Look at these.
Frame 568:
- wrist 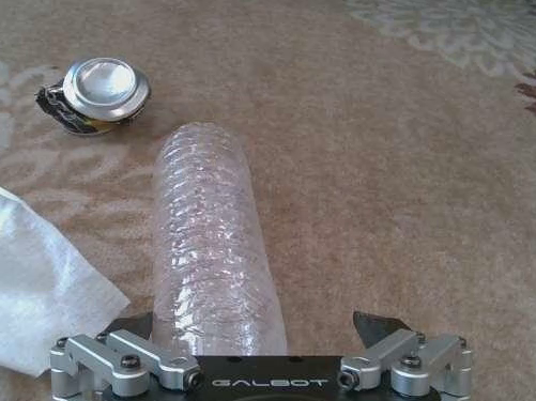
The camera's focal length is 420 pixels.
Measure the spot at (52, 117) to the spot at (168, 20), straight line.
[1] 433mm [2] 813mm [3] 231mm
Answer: 3
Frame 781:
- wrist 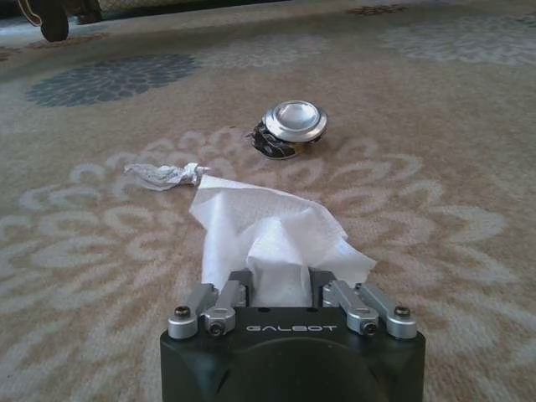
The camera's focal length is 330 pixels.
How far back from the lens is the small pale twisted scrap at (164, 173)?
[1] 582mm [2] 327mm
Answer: 2
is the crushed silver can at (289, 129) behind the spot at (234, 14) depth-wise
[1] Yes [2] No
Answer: 2
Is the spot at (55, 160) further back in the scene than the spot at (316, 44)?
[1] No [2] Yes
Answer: 1
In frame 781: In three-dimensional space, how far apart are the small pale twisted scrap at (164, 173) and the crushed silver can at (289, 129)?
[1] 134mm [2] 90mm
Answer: 1
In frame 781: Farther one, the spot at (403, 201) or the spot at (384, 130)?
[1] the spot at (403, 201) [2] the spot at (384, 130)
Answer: 2
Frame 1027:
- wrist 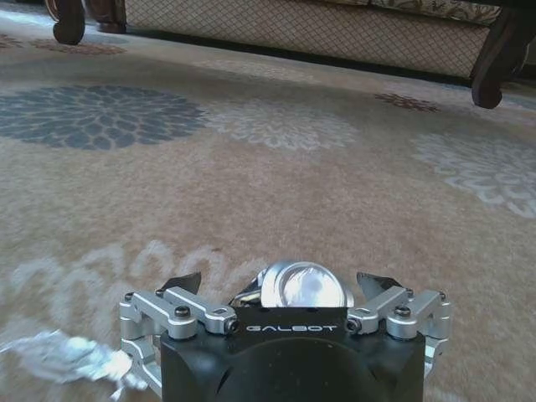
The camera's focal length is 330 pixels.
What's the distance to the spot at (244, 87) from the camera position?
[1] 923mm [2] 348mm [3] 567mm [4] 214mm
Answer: 1
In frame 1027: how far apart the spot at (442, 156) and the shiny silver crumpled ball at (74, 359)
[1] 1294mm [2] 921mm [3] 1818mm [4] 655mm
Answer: 4
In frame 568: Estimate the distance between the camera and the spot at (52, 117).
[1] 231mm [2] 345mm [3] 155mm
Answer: 2
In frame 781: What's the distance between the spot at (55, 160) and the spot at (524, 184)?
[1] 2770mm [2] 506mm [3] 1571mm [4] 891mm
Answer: 2
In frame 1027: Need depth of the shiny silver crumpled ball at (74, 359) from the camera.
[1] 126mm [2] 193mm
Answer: 2
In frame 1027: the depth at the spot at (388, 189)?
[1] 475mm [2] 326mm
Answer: 1
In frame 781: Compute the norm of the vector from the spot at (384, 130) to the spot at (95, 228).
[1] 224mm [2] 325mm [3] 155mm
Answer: 2
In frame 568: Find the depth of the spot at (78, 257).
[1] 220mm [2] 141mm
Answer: 1
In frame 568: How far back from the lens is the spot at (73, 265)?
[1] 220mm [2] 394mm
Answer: 1
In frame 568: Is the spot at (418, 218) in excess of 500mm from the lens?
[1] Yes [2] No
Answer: 2
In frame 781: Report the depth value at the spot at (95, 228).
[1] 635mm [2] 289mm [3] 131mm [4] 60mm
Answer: 2
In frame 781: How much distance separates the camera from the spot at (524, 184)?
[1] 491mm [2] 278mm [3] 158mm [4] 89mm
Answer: 2
